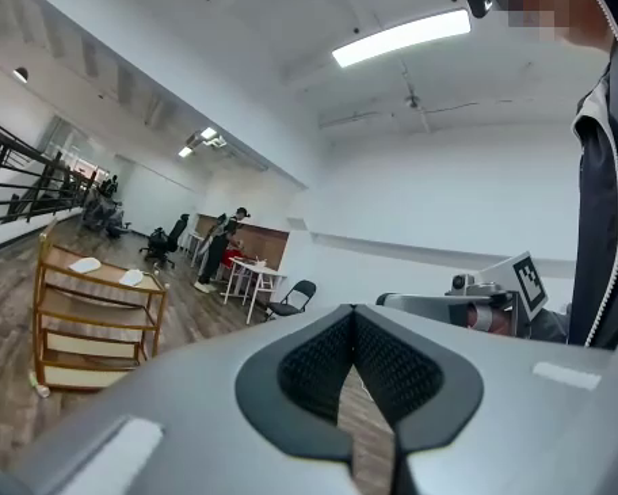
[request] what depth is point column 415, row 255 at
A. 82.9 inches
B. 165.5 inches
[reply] A. 82.9 inches
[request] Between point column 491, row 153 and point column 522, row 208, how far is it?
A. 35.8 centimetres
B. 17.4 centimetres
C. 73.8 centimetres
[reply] C. 73.8 centimetres
